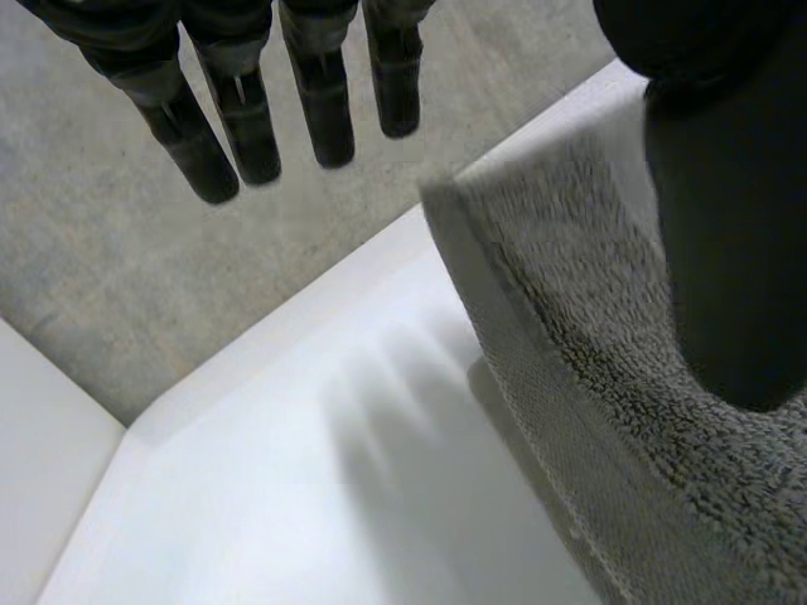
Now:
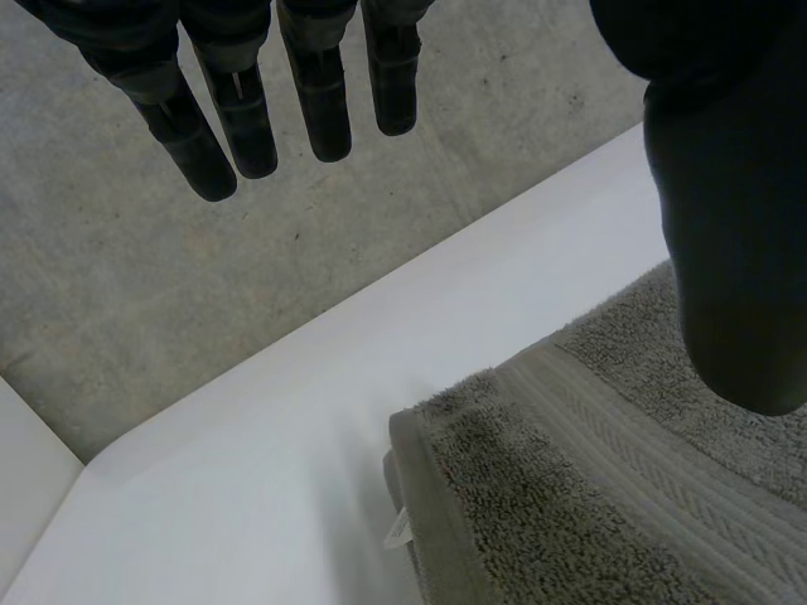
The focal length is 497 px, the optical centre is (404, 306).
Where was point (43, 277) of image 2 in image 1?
[55, 230]
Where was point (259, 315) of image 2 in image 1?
[291, 254]
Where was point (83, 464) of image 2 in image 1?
[125, 427]
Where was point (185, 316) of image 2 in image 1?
[213, 261]
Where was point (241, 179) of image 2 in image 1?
hidden
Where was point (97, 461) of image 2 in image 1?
[139, 423]
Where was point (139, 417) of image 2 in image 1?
[177, 375]
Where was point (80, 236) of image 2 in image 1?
[87, 180]
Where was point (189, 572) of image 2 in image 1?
[251, 527]
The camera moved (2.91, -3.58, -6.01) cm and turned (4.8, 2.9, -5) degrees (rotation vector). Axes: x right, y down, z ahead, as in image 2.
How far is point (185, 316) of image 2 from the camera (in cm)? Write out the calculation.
Same point in image 1: (213, 261)
Lens distortion: small
Corrected for the turn = (213, 261) rotated by (-4.8, -2.9, 5) degrees = (188, 284)
Disparity in y = 284 - 316 = -32 px
Pixels from centre = 284 - 306 = -22 px
Depth = (focal length × move down - pixels from centre × move ahead) / disparity = (497 × (-3.58) - (-22) × (-6.01)) / (-32) = (-1779.26 - 132.22) / (-32) = -1911.48 / (-32) = 59.7 cm
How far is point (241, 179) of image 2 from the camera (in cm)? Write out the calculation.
Same point in image 1: hidden, so can't triangulate
Depth ≈ 57.5 cm
